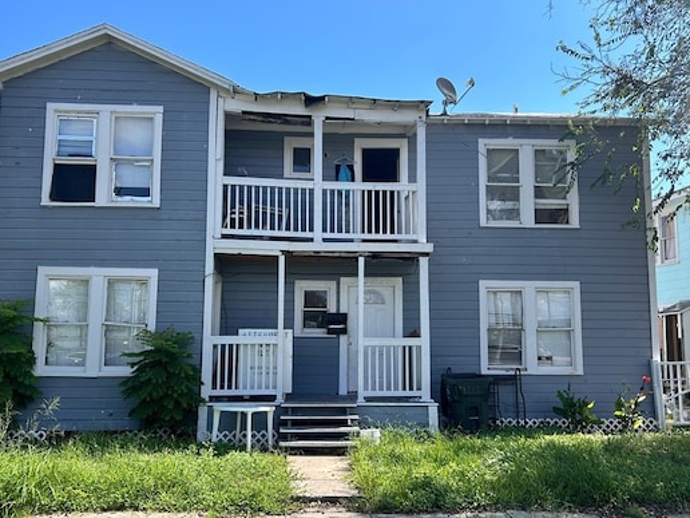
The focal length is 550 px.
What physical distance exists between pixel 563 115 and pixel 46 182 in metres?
9.44

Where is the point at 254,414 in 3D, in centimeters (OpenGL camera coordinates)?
(-141, -242, -856)

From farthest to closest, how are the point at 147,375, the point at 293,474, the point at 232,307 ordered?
the point at 232,307 → the point at 147,375 → the point at 293,474

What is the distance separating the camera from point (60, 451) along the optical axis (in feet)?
22.3

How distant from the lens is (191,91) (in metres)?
9.49

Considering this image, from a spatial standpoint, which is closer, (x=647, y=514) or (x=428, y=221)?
(x=647, y=514)

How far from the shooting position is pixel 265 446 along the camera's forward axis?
8364mm

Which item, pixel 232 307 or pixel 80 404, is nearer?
pixel 80 404

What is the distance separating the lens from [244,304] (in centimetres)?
1026

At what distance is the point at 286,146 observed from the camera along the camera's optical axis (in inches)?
427

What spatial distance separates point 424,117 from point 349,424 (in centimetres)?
541

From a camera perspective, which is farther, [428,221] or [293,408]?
[428,221]

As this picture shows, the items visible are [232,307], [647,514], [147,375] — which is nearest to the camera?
[647,514]

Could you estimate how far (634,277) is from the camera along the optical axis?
10655mm

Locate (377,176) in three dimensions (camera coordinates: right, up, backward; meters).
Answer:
(0.65, 1.65, -11.13)

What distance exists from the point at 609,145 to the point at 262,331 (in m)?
7.49

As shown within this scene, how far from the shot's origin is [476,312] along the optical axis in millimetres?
10383

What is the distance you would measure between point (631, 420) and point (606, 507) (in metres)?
5.10

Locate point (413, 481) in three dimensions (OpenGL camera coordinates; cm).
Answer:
(72, -234, -582)

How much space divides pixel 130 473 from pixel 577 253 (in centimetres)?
858

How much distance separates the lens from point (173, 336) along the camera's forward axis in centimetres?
839

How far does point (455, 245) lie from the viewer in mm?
10512

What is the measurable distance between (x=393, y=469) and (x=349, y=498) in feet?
2.61
